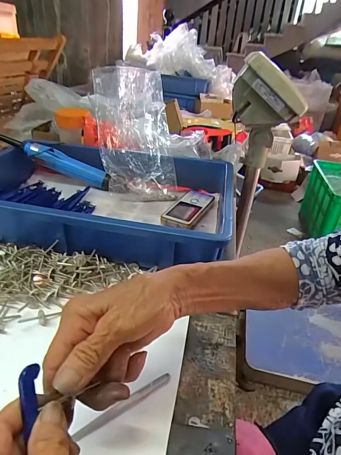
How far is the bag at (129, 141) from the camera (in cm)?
61.8
